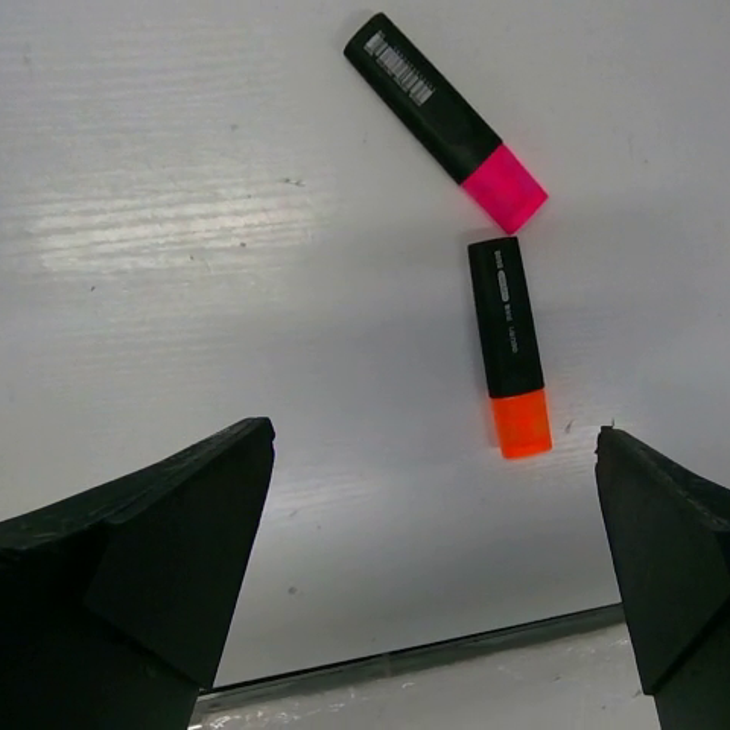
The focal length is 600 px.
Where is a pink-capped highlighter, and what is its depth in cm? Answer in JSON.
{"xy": [412, 87], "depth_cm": 24.6}
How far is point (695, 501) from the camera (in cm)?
9.3
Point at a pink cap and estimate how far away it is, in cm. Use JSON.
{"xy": [501, 186], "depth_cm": 26.0}
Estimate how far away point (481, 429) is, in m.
0.30
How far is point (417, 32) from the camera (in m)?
0.25
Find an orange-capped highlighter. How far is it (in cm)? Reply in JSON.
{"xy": [507, 330], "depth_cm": 27.5}
